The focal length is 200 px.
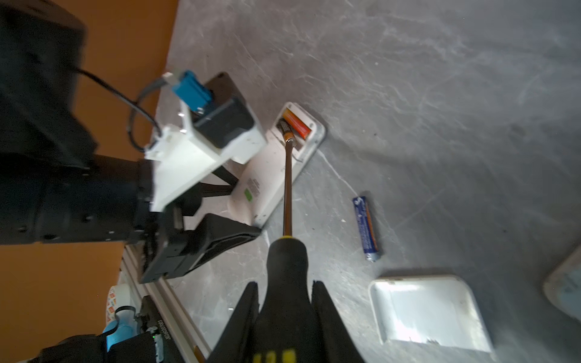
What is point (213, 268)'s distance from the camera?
0.908 feet

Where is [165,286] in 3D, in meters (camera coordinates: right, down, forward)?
(-0.226, 0.198, 0.392)

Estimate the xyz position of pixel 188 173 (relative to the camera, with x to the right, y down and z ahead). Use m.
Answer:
(-0.062, -0.001, 0.133)

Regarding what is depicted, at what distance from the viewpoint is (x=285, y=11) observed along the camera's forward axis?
246mm

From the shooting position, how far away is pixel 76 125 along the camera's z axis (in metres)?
0.116

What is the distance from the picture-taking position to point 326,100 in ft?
0.631

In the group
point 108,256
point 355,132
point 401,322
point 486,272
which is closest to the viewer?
point 486,272

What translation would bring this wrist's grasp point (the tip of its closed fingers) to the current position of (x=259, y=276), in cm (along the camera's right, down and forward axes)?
(-2.6, 5.1, 12.5)

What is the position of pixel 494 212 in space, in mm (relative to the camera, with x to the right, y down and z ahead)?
(117, 19, 113)

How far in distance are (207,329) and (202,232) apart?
0.189 m

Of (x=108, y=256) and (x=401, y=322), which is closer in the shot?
(x=401, y=322)

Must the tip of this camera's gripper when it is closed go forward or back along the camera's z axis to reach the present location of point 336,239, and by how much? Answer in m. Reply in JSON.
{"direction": "forward", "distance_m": 0.075}

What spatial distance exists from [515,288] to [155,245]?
0.706 feet

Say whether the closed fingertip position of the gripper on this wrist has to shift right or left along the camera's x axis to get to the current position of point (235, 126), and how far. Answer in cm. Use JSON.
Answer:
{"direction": "left", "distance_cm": 2.9}

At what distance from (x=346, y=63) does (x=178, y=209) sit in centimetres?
18.2

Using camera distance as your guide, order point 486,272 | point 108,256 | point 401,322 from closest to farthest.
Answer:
point 486,272 → point 401,322 → point 108,256

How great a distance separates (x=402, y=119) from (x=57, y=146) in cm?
21.5

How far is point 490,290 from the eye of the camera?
0.361 ft

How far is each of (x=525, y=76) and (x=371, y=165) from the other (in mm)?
91

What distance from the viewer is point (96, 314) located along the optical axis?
0.538 metres

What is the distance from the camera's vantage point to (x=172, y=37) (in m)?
0.510

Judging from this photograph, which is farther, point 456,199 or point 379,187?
point 379,187

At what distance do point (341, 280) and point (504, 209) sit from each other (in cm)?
10.9

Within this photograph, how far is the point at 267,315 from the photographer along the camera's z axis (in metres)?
0.069

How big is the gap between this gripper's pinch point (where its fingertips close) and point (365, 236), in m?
0.081

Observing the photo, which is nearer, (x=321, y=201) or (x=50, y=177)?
(x=50, y=177)

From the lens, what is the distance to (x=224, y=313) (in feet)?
0.816
